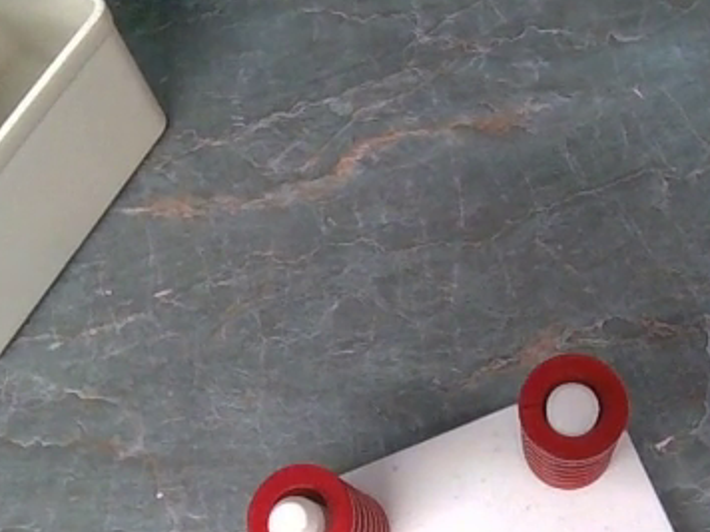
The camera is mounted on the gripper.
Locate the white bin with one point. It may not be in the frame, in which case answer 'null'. (x=20, y=240)
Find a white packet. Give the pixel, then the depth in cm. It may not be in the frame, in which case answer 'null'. null
